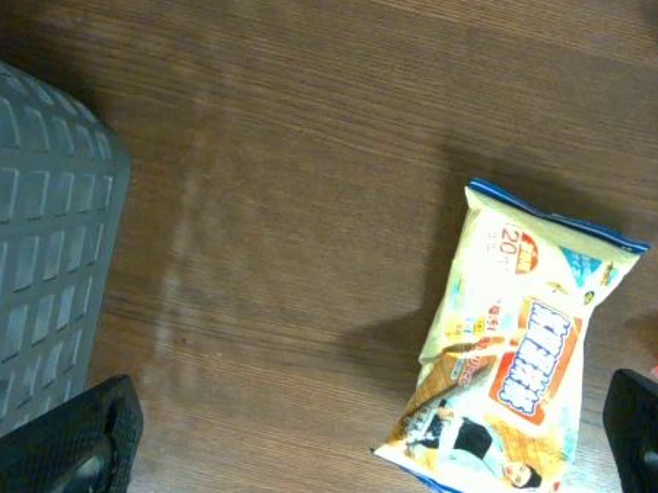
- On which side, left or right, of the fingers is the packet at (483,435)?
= right
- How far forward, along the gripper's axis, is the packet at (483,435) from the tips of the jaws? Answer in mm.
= 150
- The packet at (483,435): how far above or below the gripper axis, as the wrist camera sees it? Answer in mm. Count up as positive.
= -186
